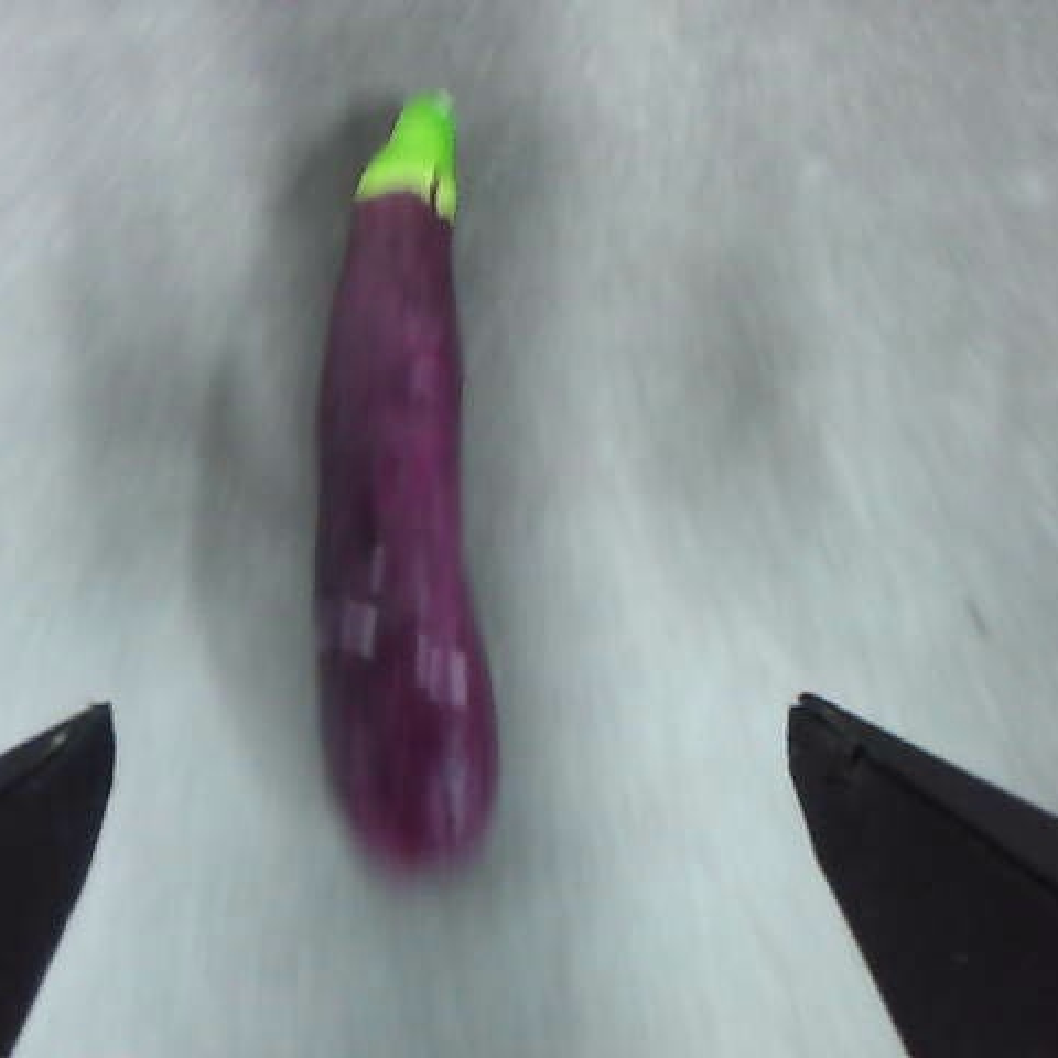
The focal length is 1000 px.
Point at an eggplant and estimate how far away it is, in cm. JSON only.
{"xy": [402, 662], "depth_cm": 20.6}
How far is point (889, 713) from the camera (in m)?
0.24
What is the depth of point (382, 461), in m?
0.21
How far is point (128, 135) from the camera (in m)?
0.26
